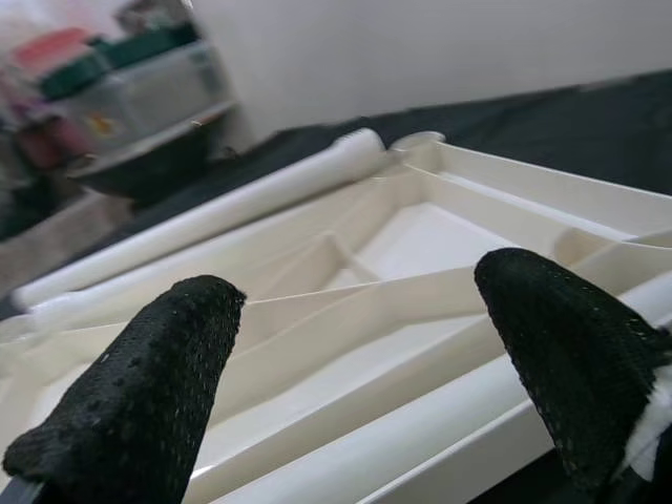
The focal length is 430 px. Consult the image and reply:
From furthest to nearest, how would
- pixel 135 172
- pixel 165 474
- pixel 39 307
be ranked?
pixel 135 172, pixel 39 307, pixel 165 474

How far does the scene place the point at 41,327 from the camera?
37.5cm

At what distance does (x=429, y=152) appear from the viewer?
429mm

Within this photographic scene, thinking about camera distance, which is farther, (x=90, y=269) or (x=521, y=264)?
(x=90, y=269)

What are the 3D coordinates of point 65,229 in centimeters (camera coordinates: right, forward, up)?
(-64.7, 101.1, 5.0)

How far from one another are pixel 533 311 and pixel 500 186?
0.278 m

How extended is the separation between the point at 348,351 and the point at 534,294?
0.181 m

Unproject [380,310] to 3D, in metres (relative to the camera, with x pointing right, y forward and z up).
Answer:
(0.025, 0.254, -0.036)

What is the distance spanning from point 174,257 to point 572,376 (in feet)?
1.304

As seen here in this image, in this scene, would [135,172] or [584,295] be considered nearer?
[584,295]

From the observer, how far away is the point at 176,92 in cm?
91.0

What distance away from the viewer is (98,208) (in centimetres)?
101.8

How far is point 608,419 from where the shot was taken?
2.40 inches

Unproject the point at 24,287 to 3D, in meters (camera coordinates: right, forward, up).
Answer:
(-0.307, 0.417, -0.036)

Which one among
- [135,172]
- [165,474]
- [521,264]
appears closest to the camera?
[165,474]

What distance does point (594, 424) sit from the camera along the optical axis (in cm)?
6.4

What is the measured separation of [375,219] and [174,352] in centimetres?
33.1

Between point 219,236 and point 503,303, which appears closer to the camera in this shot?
point 503,303

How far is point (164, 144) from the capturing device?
880 mm

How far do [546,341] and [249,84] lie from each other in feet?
3.135

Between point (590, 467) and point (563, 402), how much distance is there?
1.0 cm

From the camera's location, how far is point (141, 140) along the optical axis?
2.835 ft

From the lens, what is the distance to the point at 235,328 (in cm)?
10.1
